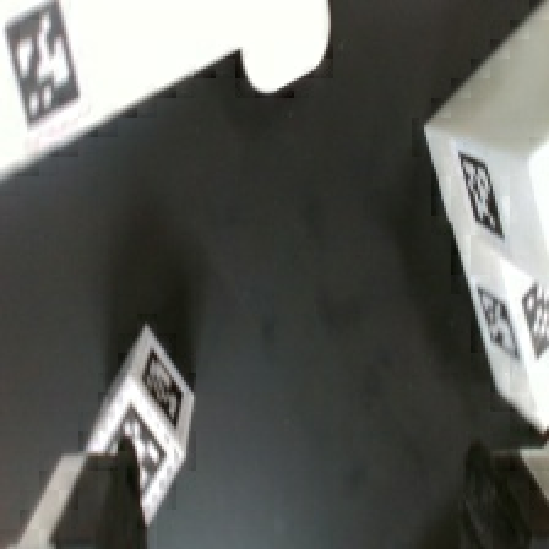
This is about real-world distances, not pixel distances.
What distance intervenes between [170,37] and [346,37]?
0.078m

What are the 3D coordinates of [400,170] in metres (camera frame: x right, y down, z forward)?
(0.059, -0.027, 0.185)

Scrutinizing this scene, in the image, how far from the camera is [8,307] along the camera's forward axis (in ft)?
0.592

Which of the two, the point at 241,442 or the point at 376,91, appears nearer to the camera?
the point at 376,91

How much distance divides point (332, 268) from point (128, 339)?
0.101m

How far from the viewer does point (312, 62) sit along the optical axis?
158 millimetres

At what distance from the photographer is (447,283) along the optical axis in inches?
7.74

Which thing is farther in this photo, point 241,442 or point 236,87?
point 241,442

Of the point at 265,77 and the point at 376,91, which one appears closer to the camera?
the point at 265,77

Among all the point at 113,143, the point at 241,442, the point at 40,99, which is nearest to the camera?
the point at 40,99

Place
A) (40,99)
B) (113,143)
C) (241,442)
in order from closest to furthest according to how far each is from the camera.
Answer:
1. (40,99)
2. (113,143)
3. (241,442)

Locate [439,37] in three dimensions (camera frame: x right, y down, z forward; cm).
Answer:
(7.4, -6.0, 17.7)

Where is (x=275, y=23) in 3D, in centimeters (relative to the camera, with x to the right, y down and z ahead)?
(-0.1, -5.4, 15.2)

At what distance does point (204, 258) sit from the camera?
0.184 metres

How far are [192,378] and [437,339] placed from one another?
0.413 ft

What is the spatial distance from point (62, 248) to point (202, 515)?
0.102m

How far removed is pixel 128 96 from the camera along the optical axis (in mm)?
143

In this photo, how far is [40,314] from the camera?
0.597 ft

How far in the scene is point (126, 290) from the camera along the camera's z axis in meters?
0.184

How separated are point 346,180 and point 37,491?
17.7 cm

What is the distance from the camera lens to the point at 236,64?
0.563ft

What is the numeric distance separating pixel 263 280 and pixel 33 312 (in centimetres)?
10.8

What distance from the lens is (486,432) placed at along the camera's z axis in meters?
0.212
